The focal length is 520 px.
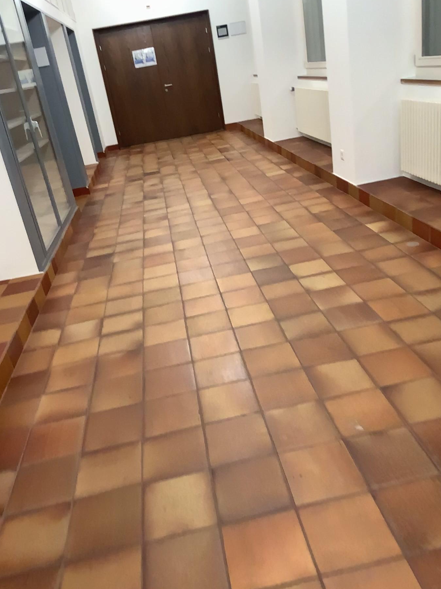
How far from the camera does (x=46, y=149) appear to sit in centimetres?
470

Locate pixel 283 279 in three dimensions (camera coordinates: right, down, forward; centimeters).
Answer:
(40, -9, 332)

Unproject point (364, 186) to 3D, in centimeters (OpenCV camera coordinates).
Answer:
(131, -98, 475)

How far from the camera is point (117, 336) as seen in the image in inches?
117

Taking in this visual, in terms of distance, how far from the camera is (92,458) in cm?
205

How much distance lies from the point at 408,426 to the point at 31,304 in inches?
98.5

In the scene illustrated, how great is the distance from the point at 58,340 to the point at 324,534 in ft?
6.53

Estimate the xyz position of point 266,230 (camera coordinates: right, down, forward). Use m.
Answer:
(0.37, -0.52, 4.25)

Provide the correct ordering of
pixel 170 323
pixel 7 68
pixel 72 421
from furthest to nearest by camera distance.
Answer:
pixel 7 68
pixel 170 323
pixel 72 421

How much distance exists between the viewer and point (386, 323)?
2.64 metres

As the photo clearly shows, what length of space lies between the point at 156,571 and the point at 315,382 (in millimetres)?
1038

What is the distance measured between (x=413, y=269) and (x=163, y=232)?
7.33ft

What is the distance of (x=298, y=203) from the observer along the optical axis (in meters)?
4.79

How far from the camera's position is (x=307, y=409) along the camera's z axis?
83.1 inches

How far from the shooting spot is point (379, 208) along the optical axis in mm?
4245

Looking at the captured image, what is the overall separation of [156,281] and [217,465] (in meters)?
1.91

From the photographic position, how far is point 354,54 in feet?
14.2

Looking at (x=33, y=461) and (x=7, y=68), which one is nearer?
(x=33, y=461)

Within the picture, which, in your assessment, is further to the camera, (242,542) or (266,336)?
(266,336)

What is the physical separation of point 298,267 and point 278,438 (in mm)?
1681

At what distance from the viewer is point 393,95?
4.43 metres

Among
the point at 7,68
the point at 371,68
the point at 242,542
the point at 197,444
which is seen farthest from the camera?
the point at 371,68

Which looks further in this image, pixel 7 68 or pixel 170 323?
pixel 7 68
